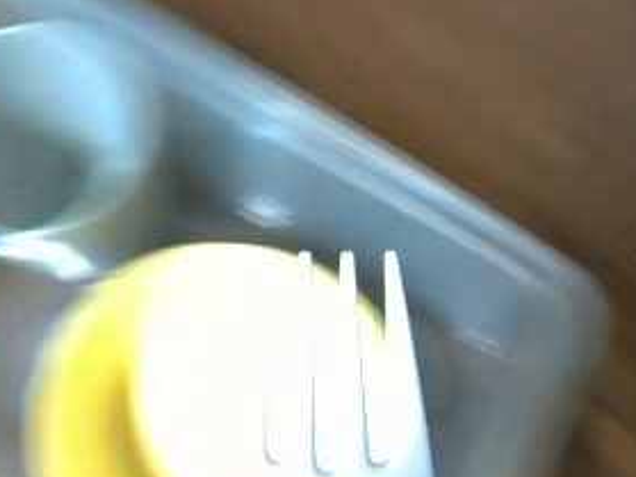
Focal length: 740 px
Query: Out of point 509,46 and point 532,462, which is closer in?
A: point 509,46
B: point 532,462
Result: B
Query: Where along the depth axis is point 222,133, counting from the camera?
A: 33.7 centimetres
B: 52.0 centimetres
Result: A
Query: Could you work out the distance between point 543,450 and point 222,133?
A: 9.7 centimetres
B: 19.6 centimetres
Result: B
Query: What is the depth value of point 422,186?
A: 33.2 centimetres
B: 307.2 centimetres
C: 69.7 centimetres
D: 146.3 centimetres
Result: A
